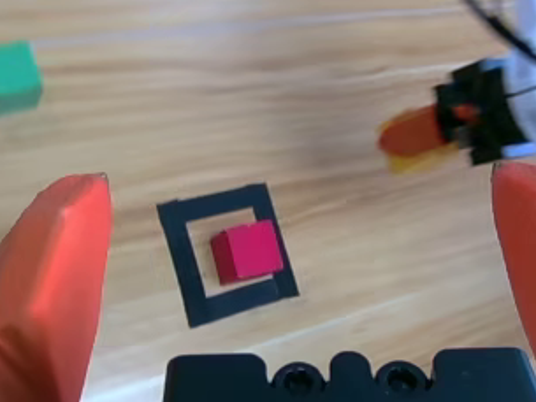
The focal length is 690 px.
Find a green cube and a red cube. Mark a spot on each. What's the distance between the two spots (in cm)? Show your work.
Green cube: at (9, 76), depth ~ 50.9 cm
Red cube: at (248, 250), depth ~ 54.3 cm
Gap across the image ~ 22.0 cm
Depth gap = 54.3 - 50.9 = 3.4 cm
Distance = sqrt(gap across the image**2 + depth gap**2) = sqrt(22.0**2 + 3.4**2) = 22.3 cm
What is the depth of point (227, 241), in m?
0.54
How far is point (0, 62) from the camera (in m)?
0.51
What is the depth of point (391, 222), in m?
0.65
